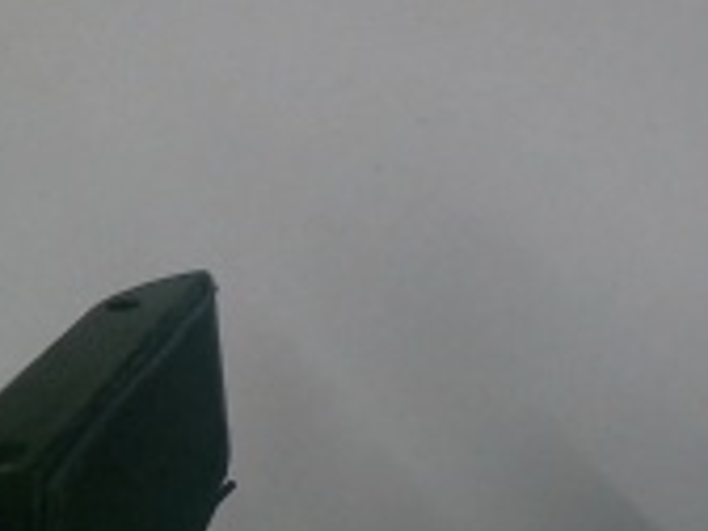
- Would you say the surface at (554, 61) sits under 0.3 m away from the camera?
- Yes
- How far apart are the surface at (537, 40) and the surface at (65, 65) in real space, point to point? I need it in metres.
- 0.086 m
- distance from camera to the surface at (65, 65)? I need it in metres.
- 0.171 m
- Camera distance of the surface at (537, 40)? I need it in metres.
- 0.174 m
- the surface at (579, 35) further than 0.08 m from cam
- Yes
